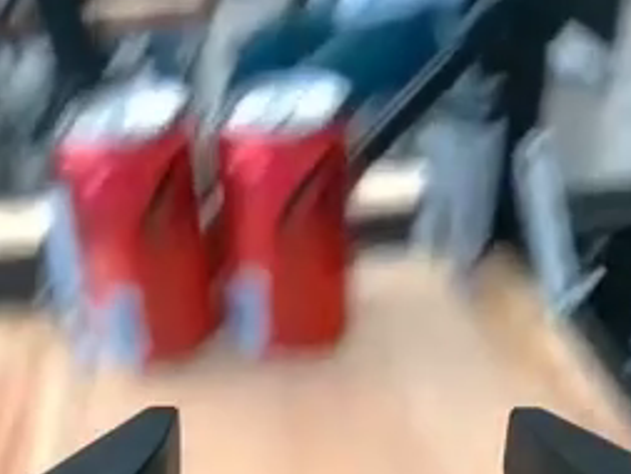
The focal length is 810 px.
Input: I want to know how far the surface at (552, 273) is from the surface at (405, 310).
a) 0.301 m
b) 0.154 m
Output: a)
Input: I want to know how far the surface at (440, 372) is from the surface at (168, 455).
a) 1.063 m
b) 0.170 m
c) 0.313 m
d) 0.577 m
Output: c)
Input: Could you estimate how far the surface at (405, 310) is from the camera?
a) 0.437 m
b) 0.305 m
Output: a)
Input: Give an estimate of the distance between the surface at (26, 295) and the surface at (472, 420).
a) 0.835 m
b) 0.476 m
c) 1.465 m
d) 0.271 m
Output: b)
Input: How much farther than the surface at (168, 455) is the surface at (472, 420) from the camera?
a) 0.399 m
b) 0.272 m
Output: b)
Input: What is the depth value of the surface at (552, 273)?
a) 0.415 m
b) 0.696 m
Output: b)
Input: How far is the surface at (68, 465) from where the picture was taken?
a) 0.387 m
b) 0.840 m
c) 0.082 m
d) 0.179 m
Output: c)
